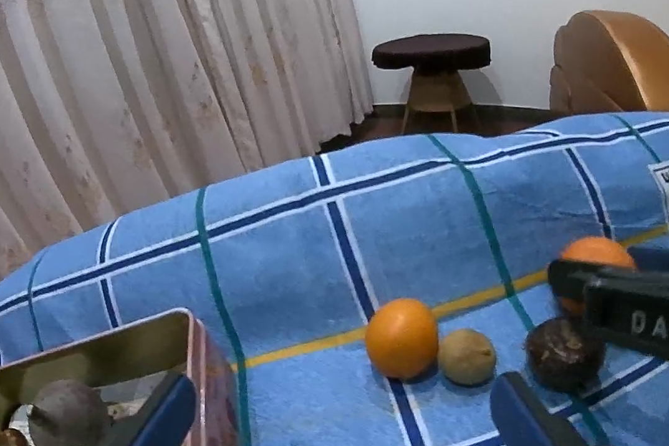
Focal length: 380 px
Question: In a mirror-image copy of the picture, is the dark brown fruit @ column 562, row 357 farther right than the orange @ column 403, row 335?
Answer: no

Question: After a horizontal flip of this frame, like a selfie preview, where would the dark brown fruit @ column 562, row 357 appear: right or left?
Answer: left

